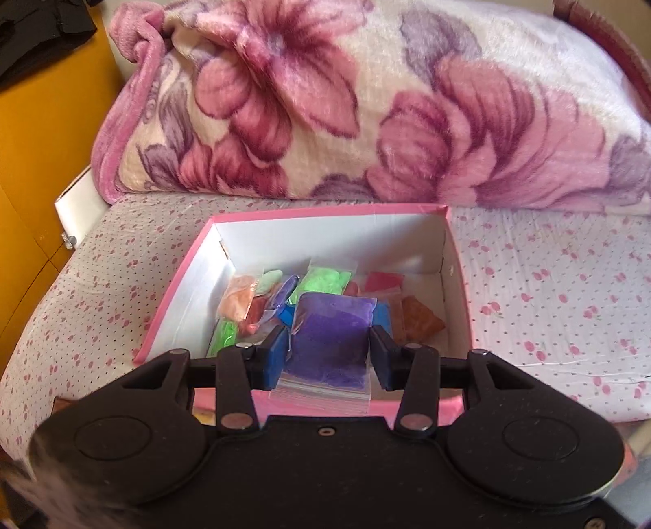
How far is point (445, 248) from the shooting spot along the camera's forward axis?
12.30 inches

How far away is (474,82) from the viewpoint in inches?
12.28

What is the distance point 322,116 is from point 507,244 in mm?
316

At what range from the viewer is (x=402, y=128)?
36.1 centimetres

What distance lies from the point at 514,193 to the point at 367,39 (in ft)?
1.022

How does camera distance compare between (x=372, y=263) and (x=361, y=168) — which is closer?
(x=372, y=263)

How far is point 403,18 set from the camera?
34.6cm

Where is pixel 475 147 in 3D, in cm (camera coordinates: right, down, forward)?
(19.6, -15.3, 34.7)

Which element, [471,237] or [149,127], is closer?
[471,237]

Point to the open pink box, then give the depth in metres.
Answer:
(456, 261), 0.253 metres

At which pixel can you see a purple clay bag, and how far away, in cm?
(330,338), 13.5 cm

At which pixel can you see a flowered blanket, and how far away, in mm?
[366,106], 366 mm

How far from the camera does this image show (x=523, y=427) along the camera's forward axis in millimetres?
47

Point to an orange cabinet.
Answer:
[37,143]

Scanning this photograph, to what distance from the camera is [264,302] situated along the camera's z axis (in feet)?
1.097

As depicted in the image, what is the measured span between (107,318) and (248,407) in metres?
0.490

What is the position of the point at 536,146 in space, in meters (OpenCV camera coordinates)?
(0.283, -0.158, 0.317)

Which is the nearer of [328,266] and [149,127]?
[328,266]

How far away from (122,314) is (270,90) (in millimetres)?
424

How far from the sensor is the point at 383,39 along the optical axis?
34.7 cm

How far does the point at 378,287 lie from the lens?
1.131 feet
